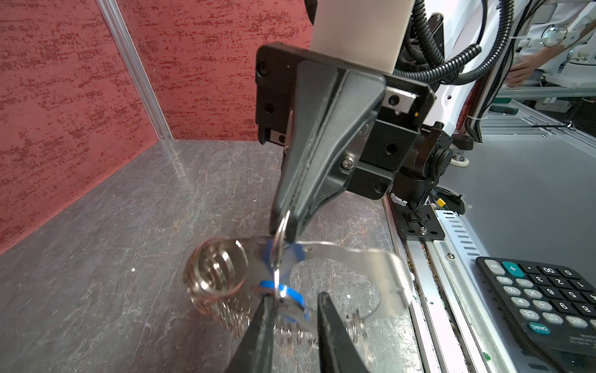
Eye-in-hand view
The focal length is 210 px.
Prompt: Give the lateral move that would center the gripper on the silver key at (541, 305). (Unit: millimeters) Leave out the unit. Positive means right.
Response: 284

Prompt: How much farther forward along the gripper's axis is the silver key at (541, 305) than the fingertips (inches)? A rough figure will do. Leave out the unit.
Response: 4

